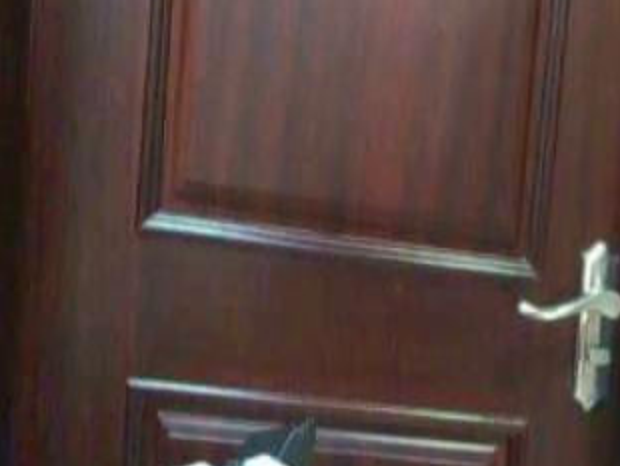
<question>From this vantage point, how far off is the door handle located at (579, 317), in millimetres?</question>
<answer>700 millimetres</answer>
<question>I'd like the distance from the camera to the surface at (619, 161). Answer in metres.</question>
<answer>0.696 metres</answer>
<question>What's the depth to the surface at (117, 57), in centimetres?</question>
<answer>72.8 centimetres</answer>
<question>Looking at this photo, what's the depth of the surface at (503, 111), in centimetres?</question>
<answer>70.6 centimetres</answer>
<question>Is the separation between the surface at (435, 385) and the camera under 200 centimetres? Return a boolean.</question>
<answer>True</answer>
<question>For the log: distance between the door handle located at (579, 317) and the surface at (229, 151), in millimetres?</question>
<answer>410 millimetres</answer>
